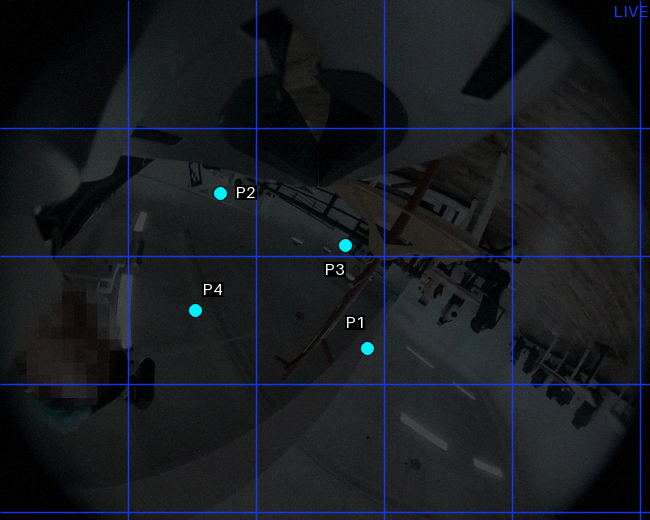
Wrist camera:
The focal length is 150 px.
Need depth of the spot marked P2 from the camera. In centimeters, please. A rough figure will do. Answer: 442 centimeters.
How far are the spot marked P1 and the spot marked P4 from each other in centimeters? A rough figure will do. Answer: 286 centimeters.
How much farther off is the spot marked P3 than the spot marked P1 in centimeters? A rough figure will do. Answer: 363 centimeters.
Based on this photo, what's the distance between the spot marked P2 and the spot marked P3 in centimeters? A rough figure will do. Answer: 475 centimeters.
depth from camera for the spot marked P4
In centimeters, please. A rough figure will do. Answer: 217 centimeters.
